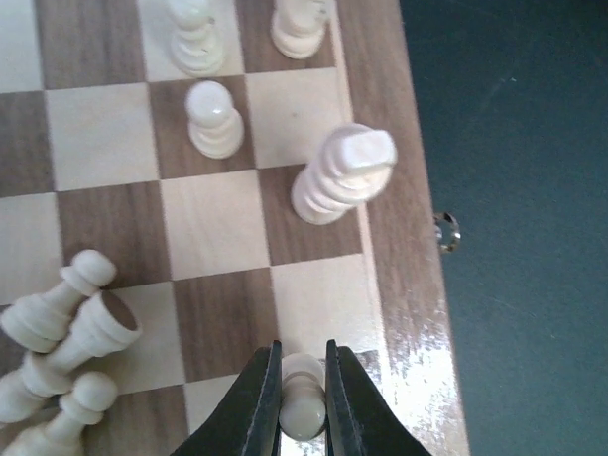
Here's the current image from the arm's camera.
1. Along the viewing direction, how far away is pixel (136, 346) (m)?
It's about 0.113 metres away.
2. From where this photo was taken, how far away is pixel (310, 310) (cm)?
12.0 centimetres, roughly.
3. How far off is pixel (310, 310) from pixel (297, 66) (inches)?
About 3.1 inches, straight-line.
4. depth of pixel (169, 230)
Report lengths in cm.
About 11.6 centimetres from the camera.
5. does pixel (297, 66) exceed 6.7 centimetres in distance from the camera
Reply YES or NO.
YES
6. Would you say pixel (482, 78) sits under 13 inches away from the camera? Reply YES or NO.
YES
